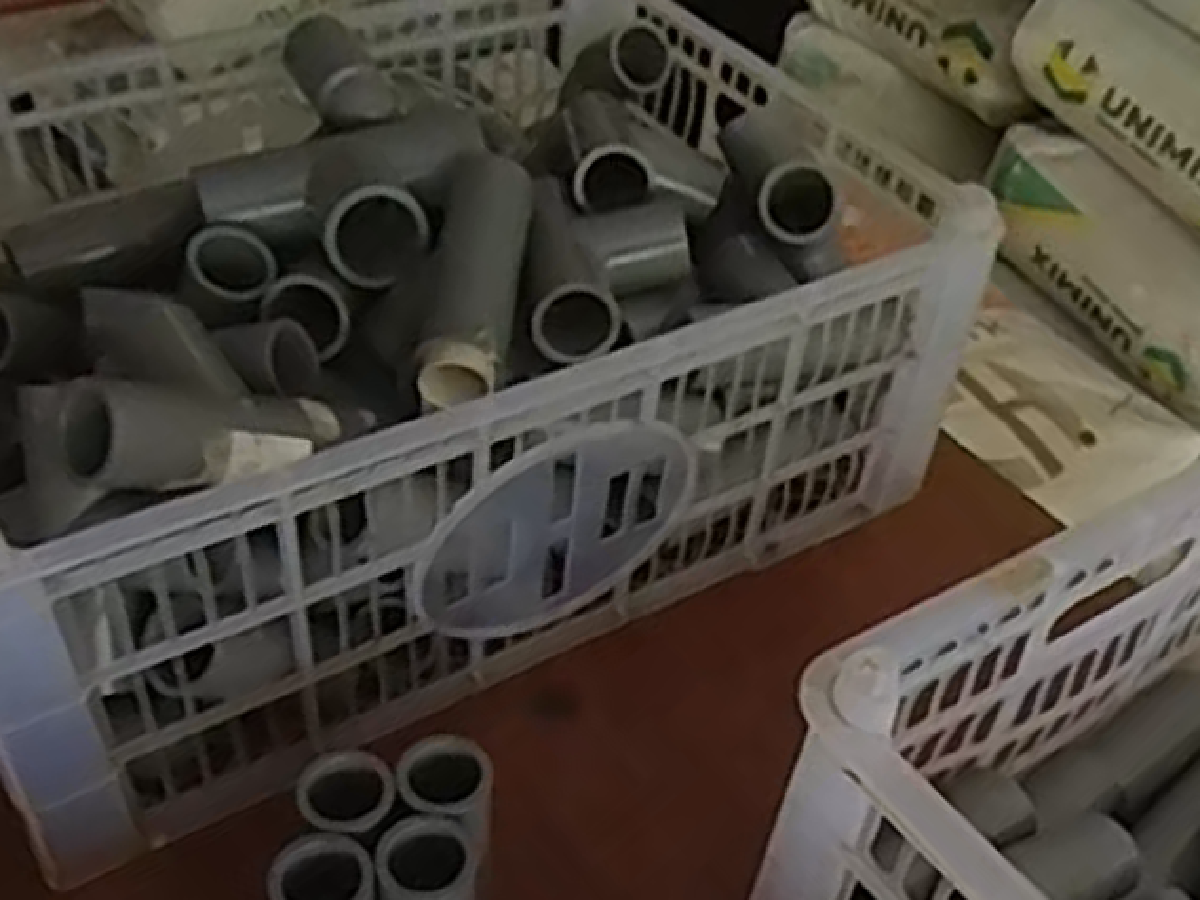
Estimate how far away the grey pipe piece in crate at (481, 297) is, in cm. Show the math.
Edges: (495, 153), (446, 409)
Real size: about 9.7 cm
Size in the image = sqrt((495 - 446)^2 + (409 - 153)^2) = 261 px
Focal length: about 1280 px
Depth = focal length * real size / size in the image = 1280 * 9.7 / 261 = 47.6 cm
